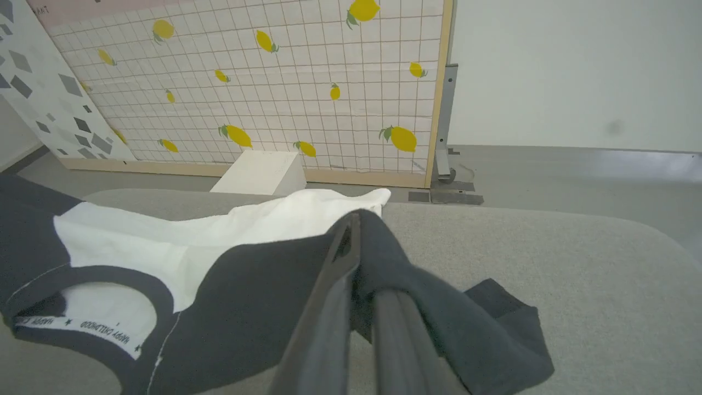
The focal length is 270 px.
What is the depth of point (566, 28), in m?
0.72
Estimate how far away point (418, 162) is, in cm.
90.9
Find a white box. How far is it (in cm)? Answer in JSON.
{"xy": [266, 173], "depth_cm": 90.6}
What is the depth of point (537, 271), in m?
0.31
